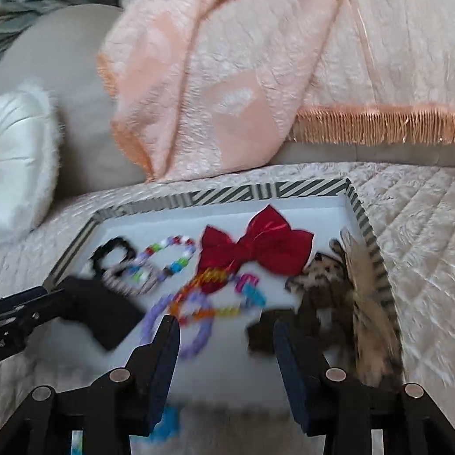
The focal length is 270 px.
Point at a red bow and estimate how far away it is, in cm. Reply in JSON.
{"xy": [281, 249], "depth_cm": 22.4}
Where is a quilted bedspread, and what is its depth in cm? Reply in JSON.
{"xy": [435, 225], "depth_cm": 22.5}
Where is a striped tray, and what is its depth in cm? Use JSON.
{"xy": [223, 376], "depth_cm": 18.2}
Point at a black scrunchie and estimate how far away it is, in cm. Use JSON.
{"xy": [116, 243], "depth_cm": 32.2}
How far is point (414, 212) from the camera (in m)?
0.248
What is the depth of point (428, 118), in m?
0.250
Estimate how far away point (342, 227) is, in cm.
25.8
